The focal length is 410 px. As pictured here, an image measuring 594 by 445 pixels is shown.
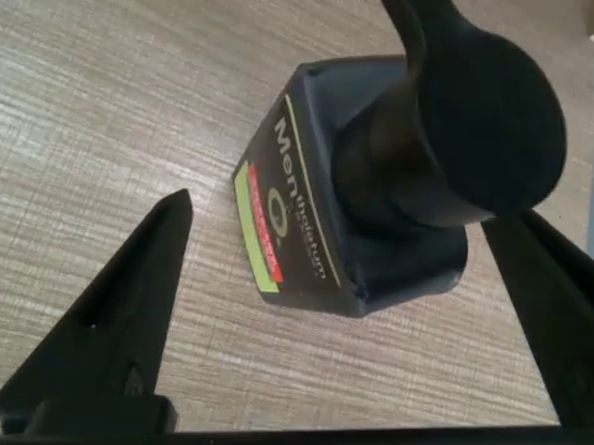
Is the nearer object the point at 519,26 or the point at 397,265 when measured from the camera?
the point at 397,265

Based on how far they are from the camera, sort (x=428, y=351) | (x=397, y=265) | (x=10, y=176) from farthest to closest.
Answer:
(x=428, y=351), (x=10, y=176), (x=397, y=265)

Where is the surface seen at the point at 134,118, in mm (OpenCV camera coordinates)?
(-70, -45, 172)

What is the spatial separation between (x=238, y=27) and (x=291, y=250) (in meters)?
0.127

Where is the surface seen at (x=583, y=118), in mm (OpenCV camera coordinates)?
(192, -70, 265)

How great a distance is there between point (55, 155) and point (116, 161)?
0.023 metres

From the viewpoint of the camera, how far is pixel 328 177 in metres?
0.095

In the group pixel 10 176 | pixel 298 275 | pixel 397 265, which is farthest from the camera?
pixel 10 176

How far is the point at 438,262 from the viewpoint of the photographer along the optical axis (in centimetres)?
9.8

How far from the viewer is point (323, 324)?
7.45 inches

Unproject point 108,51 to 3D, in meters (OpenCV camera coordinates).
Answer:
(-0.081, -0.074, 0.172)

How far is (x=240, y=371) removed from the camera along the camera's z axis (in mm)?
174

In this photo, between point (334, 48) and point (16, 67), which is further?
point (334, 48)

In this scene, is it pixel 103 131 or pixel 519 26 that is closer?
pixel 103 131

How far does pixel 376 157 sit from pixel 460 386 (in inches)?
7.06

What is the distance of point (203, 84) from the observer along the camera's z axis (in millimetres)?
184

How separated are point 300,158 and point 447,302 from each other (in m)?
0.147

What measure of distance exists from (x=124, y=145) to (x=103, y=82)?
2.8 centimetres

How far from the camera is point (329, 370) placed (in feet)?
0.614

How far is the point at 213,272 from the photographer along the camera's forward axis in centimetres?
17.6

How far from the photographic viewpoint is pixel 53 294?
154 mm

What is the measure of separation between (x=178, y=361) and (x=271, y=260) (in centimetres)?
6.5

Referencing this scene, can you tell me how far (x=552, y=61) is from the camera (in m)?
0.262
